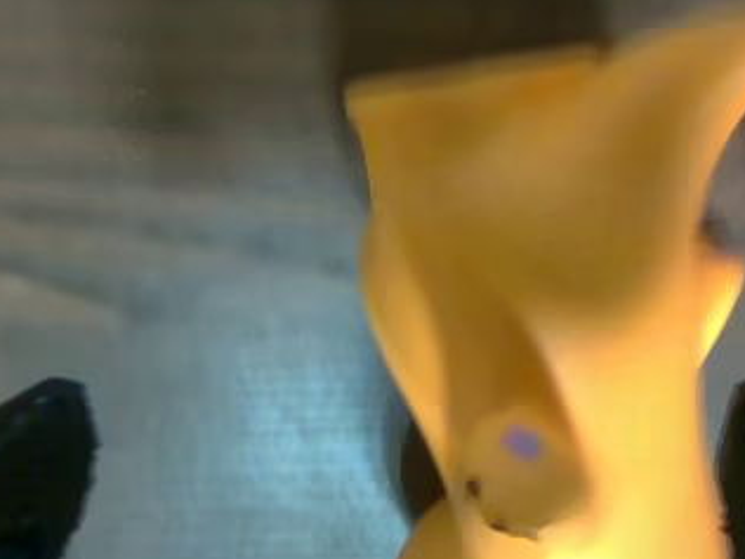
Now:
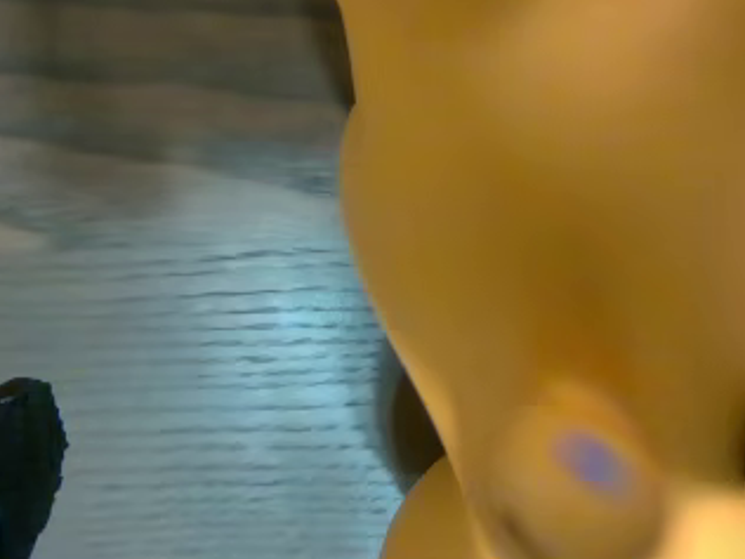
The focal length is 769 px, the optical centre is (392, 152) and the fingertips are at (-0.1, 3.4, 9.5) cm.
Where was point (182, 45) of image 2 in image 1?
[241, 163]
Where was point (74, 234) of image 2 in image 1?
[149, 312]
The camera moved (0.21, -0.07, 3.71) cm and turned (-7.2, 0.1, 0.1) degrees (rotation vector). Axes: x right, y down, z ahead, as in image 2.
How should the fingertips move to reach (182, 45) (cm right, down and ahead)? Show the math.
In image 1: (241, 163)
Lens distortion: small
Without the rotation = (241, 163) rotated by (7.2, -0.1, -0.1) degrees = (239, 66)
Disparity in x = 239 - 182 = 57 px
Pixels from centre = 239 - 392 = -153 px
Depth = (focal length × move right - pixels from centre × move ahead) / disparity = (769 × 0.21 - (-153) × 3.71) / 57 = (161.49 - (-567.63)) / 57 = 729.12 / 57 = 12.8 cm
Right of the camera = (x - centre x) × depth / focal length = (182 - 392) × 12.8 / 769 = -3.5 cm
Down from the camera = (y - centre y) × depth / focal length = (45 - 152) × 12.8 / 769 = -1.8 cm
Offset = (right, down, depth) - fingertips = (-3.5, -1.8, 12.8) - (-0.1, 3.4, 9.5) = (-3.4, -5.2, 3.3) cm
Between the fingers? no
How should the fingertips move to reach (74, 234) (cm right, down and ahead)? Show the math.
In image 1: (149, 312)
Lens distortion: small
Without the rotation = (149, 312) rotated by (7.2, -0.1, -0.1) degrees = (152, 214)
Disparity in x = 152 - 74 = 78 px
Pixels from centre = 152 - 392 = -240 px
Depth = (focal length × move right - pixels from centre × move ahead) / disparity = (769 × 0.21 - (-240) × 3.71) / 78 = (161.49 - (-890.4)) / 78 = 1051.89 / 78 = 13.5 cm
Right of the camera = (x - centre x) × depth / focal length = (74 - 392) × 13.5 / 769 = -5.6 cm
Down from the camera = (y - centre y) × depth / focal length = (234 - 152) × 13.5 / 769 = 1.4 cm
Offset = (right, down, depth) - fingertips = (-5.6, 1.4, 13.5) - (-0.1, 3.4, 9.5) = (-5.5, -2.0, 4.0) cm
Between the fingers? no
